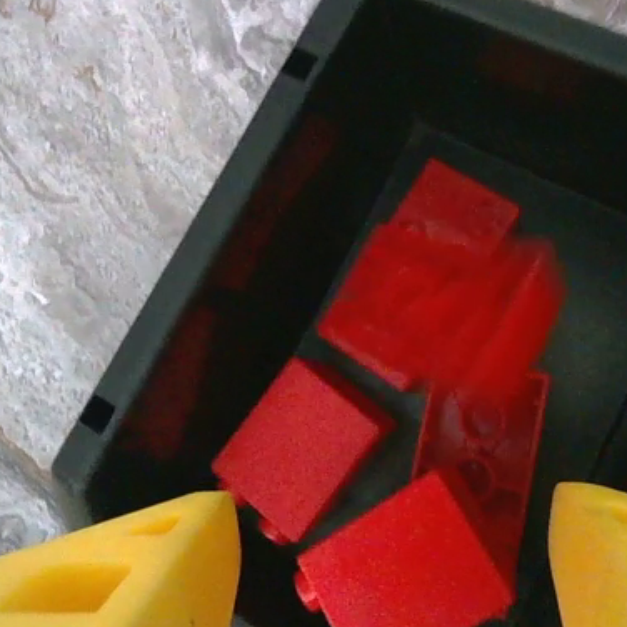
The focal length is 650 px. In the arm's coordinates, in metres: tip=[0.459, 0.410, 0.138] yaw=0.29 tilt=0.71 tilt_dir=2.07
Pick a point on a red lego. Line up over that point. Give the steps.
Red lego: pixel (312, 429)
Where the gripper would land: (437, 490)
Offset right in the image ≈ -0.035 m
Offset up in the image ≈ 0.015 m
Image right, in the arm's axes = (cos(yaw), sin(yaw)) = (cos(0.29), sin(0.29)) = (0.958, 0.286)
Image up, in the arm's axes = (-sin(yaw), cos(yaw)) = (-0.286, 0.958)
Move = offset right * image right + offset up * image up = -0.035 * (0.958, 0.286) + 0.015 * (-0.286, 0.958) = (-0.038, 0.004) m
New position = tip + move = (0.459, 0.410) + (-0.038, 0.004) = (0.421, 0.414) m
Length of the move = sqrt((-0.038)^2 + 0.004^2) = 0.038 m
Lined up before moving (within 0.02 m)? 0.038 >= 0.02, so no
